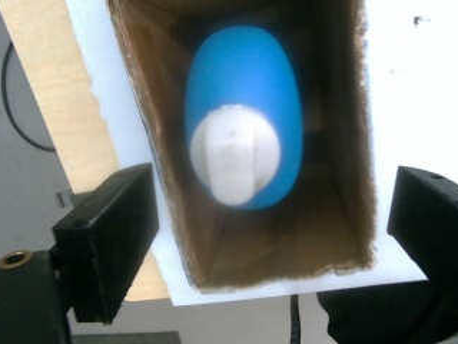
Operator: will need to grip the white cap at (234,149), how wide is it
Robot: 30 millimetres
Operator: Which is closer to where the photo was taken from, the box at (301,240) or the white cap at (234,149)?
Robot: the white cap
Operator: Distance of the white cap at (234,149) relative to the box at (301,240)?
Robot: 109 millimetres
